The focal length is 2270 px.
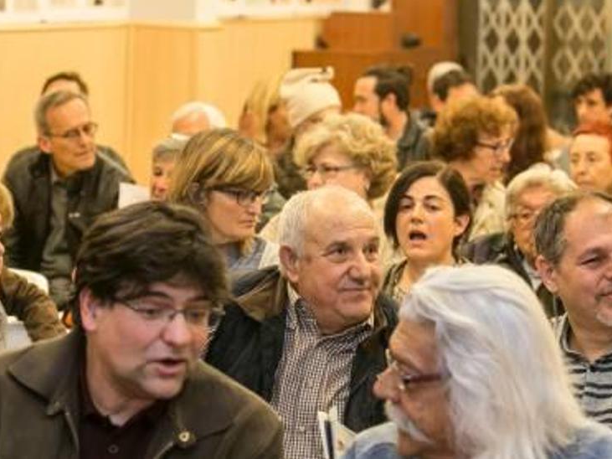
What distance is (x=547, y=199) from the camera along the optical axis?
6815 mm

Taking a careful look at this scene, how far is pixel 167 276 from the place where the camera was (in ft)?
11.6

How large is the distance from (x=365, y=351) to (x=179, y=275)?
1.41 metres

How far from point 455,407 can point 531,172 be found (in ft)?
11.4

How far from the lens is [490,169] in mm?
8079

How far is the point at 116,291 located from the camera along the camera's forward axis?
3538mm

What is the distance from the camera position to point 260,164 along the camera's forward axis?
20.3 feet

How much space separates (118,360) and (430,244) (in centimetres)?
285

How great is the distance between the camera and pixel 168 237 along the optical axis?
3544 millimetres

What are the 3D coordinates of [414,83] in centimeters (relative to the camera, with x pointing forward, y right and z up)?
(1504, 72, 97)

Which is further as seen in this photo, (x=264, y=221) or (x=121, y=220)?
(x=264, y=221)

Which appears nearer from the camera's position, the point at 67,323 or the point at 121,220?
the point at 121,220

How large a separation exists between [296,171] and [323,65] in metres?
5.40

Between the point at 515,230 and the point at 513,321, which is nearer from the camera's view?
the point at 513,321

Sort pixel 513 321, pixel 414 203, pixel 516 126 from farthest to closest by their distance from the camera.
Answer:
pixel 516 126
pixel 414 203
pixel 513 321

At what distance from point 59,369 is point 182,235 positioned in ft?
1.00

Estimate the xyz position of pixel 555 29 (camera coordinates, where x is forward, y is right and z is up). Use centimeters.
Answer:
(1621, 179, 143)

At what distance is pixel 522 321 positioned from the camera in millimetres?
3473

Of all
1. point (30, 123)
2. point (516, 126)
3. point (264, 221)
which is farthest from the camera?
point (30, 123)

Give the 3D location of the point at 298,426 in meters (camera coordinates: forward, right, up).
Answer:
(4.91, -0.02, -0.43)

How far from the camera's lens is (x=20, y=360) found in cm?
365

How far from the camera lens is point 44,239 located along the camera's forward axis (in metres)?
8.51

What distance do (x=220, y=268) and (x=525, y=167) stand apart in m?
5.84
